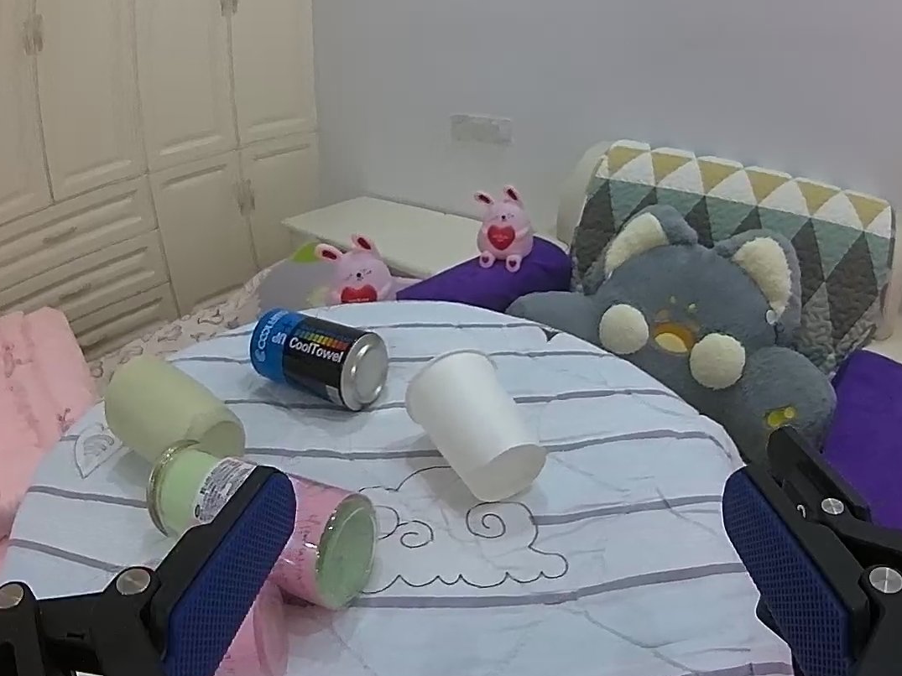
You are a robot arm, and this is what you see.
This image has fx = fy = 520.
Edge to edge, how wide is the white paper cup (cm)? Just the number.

5.7

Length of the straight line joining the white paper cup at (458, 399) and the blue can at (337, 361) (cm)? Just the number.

11.2

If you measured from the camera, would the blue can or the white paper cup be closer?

white paper cup

